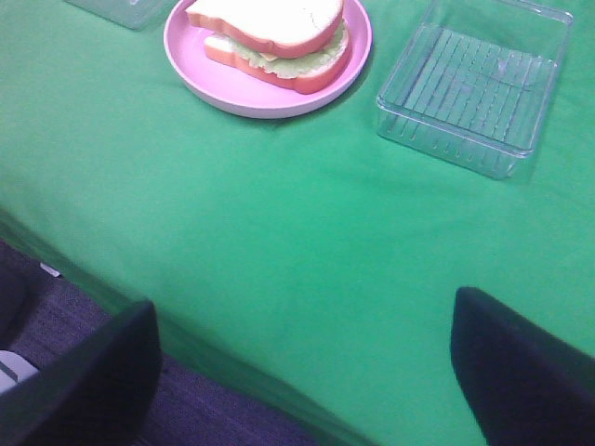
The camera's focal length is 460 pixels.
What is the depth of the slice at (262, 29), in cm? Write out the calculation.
Physical size ≈ 12.4 cm
Edge pixels: (209, 29), (336, 29)
Apparent size = 336 - 209 = 127 px
Distance from the camera = focal length * physical size / apparent size = 460 * 12.4 / 127 = 44.9 cm
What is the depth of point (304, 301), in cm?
35.1
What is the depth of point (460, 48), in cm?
49.4
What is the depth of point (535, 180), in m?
0.408
